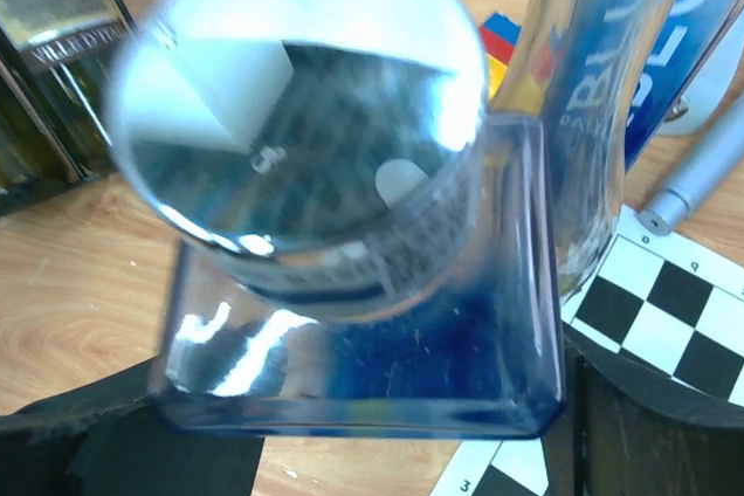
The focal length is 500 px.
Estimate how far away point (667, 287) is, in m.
0.350
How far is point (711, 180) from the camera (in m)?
0.351
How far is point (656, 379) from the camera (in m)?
0.089
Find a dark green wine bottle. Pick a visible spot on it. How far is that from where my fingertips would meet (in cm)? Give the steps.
Where the fingertips would meet: at (403, 314), depth ≈ 14.9 cm
Dark green wine bottle: at (47, 16), depth ≈ 30.1 cm
Ahead = object depth − fingertip depth = 30.1 − 14.9 = 15.2 cm
Right of the fingertips ≈ -22.2 cm
Down from the fingertips ≈ -16.1 cm
Straight-line distance = √(ahead² + right² + down²) = √(15.2² + (-22.2)² + (-16.1)²) = 31.4 cm
